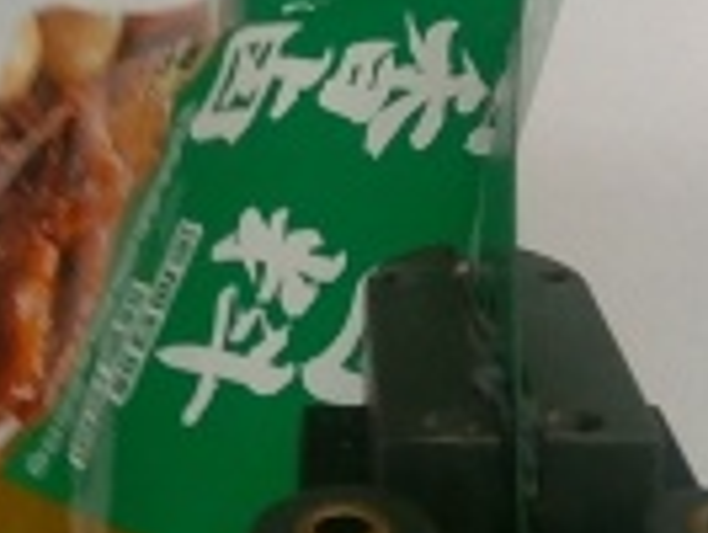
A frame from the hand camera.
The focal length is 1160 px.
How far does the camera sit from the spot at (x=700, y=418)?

It's roughly 0.213 m from the lens.

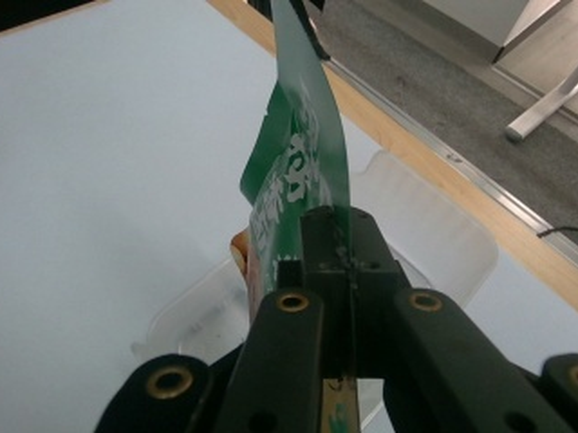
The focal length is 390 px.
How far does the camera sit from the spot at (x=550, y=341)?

It's roughly 0.345 m from the lens.

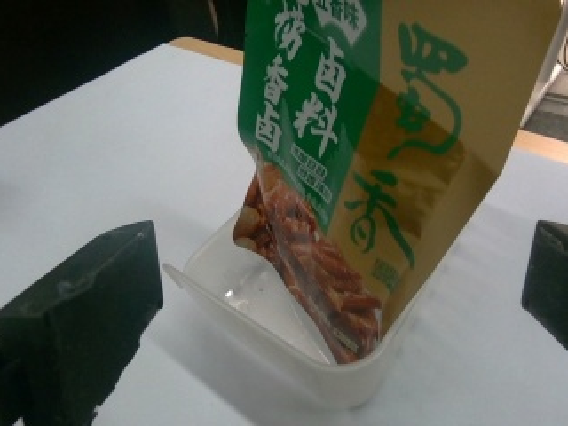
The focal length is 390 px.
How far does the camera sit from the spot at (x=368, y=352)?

It's roughly 0.204 m from the lens.

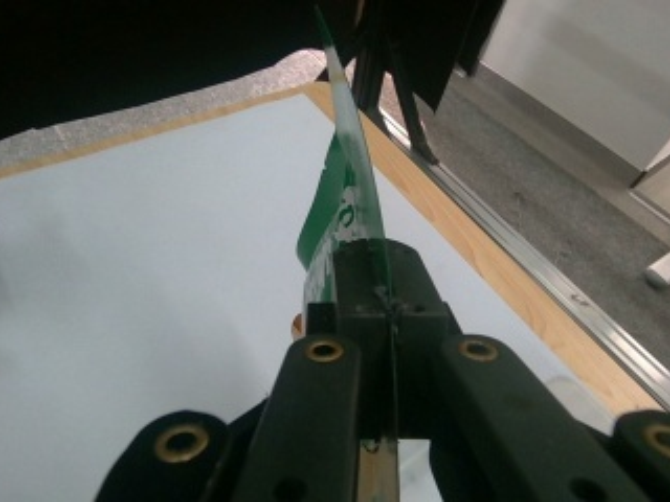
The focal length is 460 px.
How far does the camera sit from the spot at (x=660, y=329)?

It's roughly 1.208 m from the lens.

